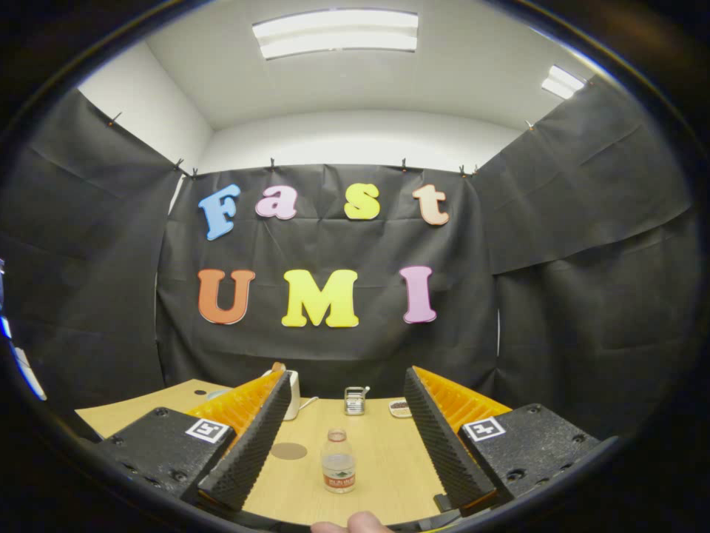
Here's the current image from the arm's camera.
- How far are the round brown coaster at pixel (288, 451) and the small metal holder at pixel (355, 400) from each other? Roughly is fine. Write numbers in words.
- fourteen inches
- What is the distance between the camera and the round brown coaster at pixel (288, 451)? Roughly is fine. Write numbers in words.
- eighteen inches
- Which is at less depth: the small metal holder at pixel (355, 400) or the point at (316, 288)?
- the small metal holder at pixel (355, 400)
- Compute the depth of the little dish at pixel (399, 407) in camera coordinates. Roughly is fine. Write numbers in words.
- twenty-nine inches
